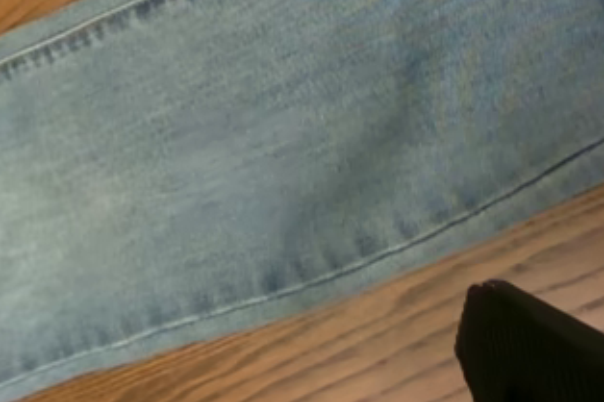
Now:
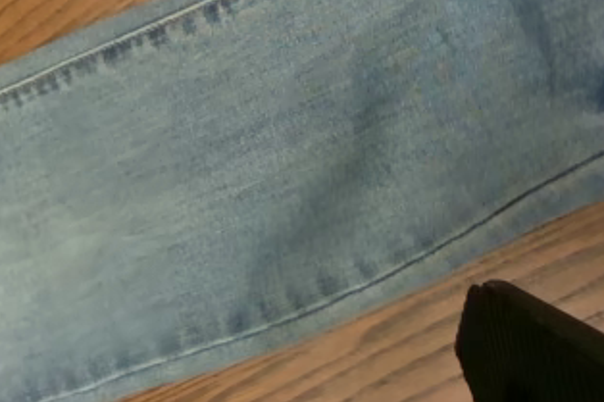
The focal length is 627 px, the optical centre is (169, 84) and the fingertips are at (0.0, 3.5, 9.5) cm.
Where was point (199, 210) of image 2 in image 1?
[233, 168]
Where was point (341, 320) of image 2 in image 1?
[379, 280]
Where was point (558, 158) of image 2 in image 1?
out of view
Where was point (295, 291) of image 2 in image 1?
[331, 251]
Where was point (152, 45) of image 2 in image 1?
out of view
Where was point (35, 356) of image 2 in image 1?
[68, 312]
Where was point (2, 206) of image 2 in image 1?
[35, 163]
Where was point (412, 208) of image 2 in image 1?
[456, 167]
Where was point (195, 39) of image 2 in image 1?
out of view
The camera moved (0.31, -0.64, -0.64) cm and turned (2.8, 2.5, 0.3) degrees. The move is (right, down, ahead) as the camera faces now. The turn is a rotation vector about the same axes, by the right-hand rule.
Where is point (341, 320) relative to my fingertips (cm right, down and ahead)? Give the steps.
Same point in image 1: (379, 280)
Lens distortion: small
Without the rotation = (379, 280) rotated by (-2.8, -2.5, -0.3) degrees = (353, 310)
Parallax in x = 353 - 341 = 12 px
Pixels from centre = 353 - 169 = 184 px
Depth = (focal length * move right - pixels from centre * move ahead) / parallax = (627 * 0.31 - 184 * (-0.64)) / 12 = (194.37 - (-117.76)) / 12 = 312.13 / 12 = 26.0 cm
Right of the camera = (x - centre x) * depth / focal length = (341 - 169) * 26.0 / 627 = 7.1 cm
Down from the camera = (y - centre y) * depth / focal length = (320 - 84) * 26.0 / 627 = 9.8 cm
From the fingertips = (right, down, depth) - fingertips = (7.1, 9.8, 26.0) - (0.0, 3.5, 9.5) = (7.1, 6.3, 16.5) cm
Between the fingers? no
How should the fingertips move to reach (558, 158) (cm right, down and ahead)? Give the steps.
Same point in image 1: out of view, so can't triangulate
Depth: about 23.6 cm
Right of the camera: about 14.8 cm
Down from the camera: about 2.8 cm
From the fingertips = (right, down, depth) - fingertips = (14.8, 2.8, 23.6) - (0.0, 3.5, 9.5) = (14.8, -0.7, 14.1) cm
Between the fingers? no
